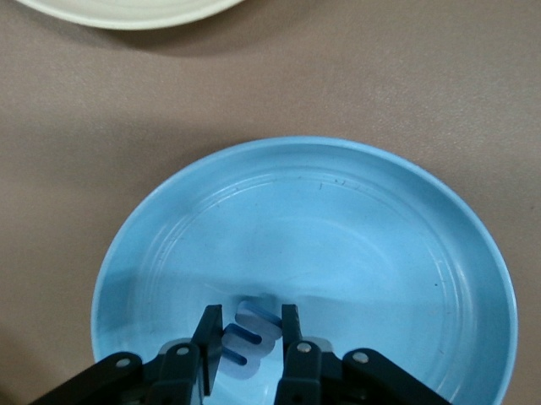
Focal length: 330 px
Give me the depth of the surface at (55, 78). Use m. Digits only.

0.158

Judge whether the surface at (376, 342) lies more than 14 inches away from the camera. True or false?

False

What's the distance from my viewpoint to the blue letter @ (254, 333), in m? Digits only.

0.150

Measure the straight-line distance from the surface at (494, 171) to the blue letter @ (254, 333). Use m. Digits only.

0.140

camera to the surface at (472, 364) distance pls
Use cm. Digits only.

16.1

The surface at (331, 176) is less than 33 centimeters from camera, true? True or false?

True

